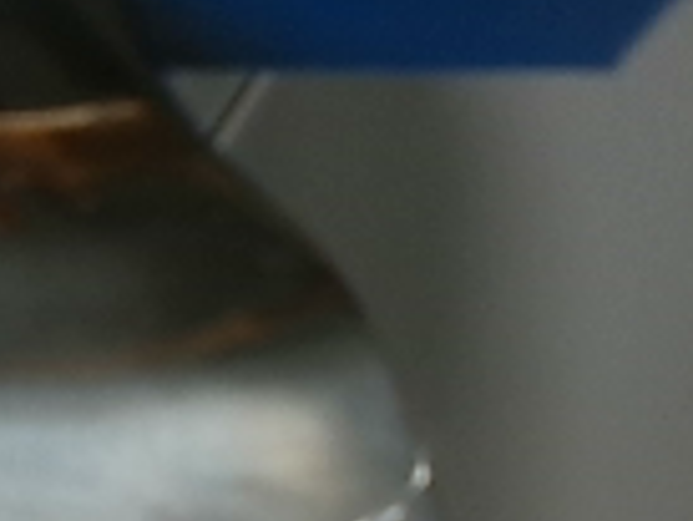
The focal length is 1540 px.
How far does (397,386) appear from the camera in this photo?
11.7 cm

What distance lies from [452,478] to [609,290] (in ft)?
0.06

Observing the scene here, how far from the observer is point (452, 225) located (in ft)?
0.39

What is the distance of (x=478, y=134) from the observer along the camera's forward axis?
0.386 feet

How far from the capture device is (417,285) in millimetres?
120

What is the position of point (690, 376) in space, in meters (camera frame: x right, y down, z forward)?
(0.028, 0.009, 0.126)

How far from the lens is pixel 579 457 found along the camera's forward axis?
0.415 feet

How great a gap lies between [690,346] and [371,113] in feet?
0.11

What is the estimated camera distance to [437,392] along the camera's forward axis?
123mm

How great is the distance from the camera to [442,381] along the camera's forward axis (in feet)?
0.40

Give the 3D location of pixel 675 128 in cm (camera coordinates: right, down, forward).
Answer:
(2.5, -1.0, 12.0)

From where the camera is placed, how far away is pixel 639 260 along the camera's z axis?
12.2 centimetres

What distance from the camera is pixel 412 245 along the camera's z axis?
0.392 feet

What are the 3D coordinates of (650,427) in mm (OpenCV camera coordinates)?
(25, 14, 127)
